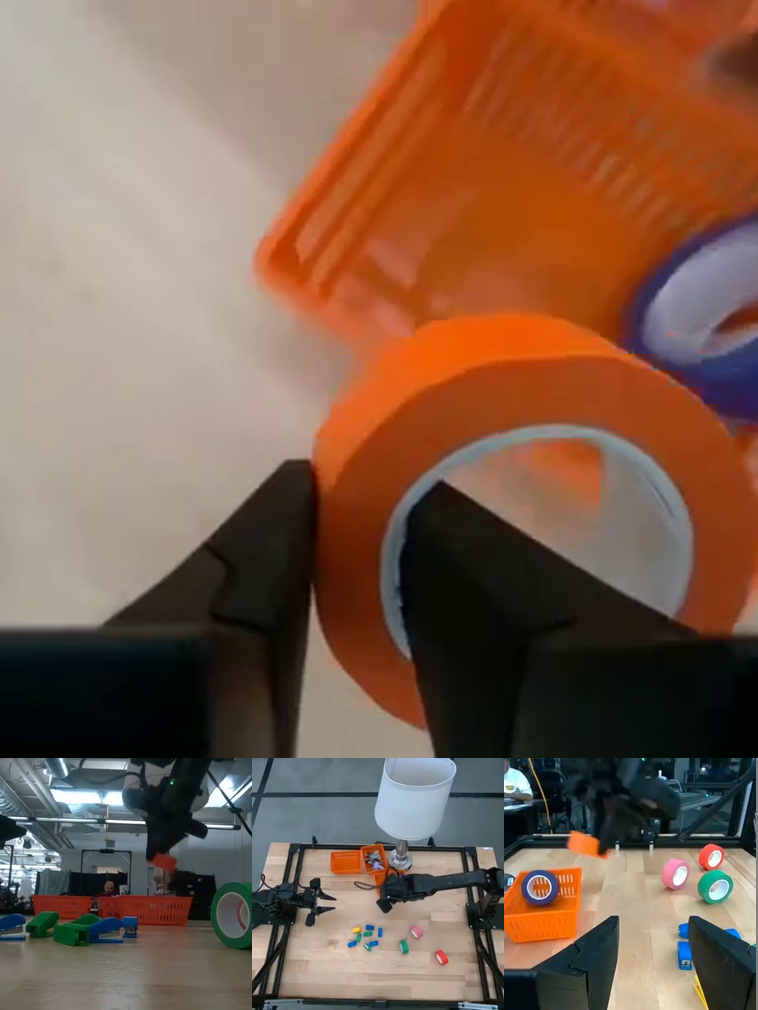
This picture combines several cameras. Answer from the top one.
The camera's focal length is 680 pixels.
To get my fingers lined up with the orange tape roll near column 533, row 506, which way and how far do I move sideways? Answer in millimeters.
Right 68 millimeters
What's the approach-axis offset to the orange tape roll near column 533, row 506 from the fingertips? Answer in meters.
Approximately 0.100 meters
